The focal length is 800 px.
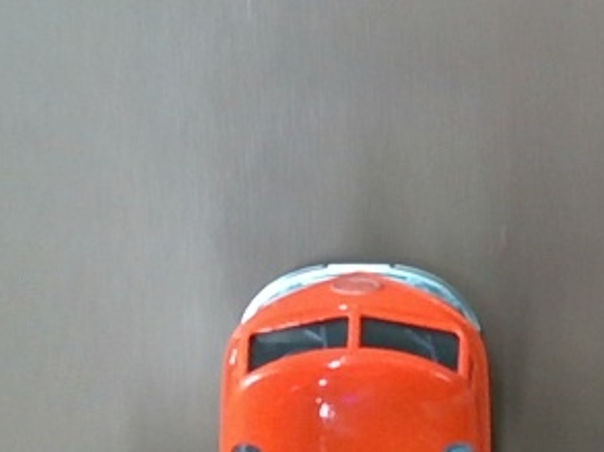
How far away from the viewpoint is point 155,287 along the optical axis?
173 millimetres

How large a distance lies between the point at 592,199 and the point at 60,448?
0.125 meters

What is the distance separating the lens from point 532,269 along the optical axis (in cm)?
16.5

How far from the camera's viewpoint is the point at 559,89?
0.537 ft

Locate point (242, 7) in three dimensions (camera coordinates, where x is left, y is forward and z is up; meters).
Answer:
(0.012, 0.171, 0.046)

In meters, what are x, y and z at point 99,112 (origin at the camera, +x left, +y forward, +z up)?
(0.042, 0.174, 0.024)

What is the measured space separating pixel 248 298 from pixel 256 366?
0.035 metres

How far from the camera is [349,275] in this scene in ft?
0.508

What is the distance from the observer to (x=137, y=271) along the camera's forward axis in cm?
17.4

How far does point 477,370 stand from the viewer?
140 mm

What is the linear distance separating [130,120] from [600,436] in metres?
0.120

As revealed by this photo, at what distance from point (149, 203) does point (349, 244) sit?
1.69 inches

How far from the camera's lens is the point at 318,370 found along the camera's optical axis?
0.131m

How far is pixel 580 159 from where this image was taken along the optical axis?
0.163 m

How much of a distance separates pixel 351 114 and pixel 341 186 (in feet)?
0.050

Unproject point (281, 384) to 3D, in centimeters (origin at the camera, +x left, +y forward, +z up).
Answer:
(0.3, 13.2, -2.6)

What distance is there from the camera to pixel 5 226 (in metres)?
0.177

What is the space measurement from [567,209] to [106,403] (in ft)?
0.348
